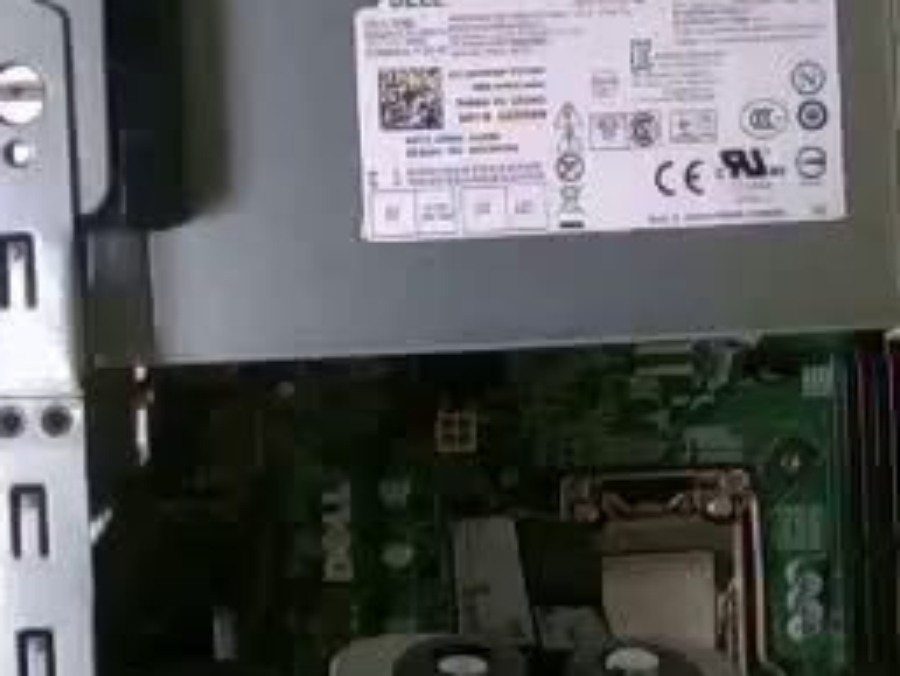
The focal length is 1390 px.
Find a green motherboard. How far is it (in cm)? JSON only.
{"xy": [341, 509], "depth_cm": 36.7}
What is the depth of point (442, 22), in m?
0.223
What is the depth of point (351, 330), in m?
0.224
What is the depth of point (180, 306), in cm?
22.3
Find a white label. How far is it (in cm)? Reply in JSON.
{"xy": [513, 134], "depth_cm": 22.3}
